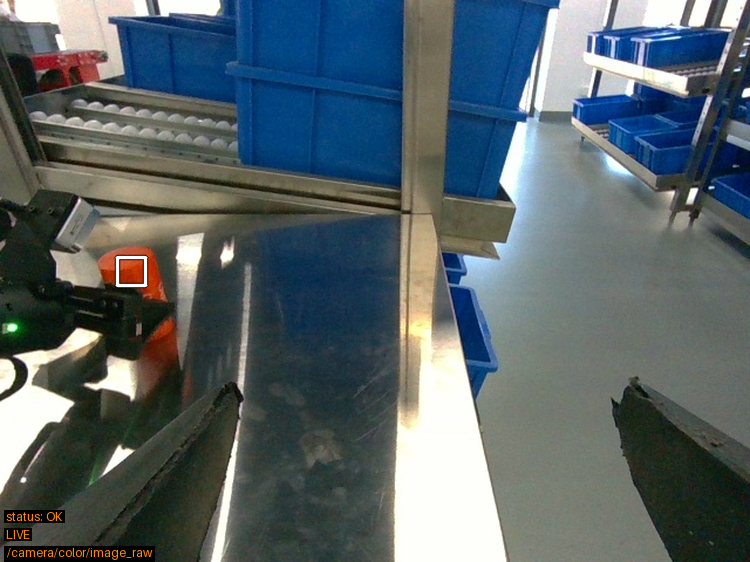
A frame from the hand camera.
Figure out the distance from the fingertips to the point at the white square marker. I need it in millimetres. Around 392 mm
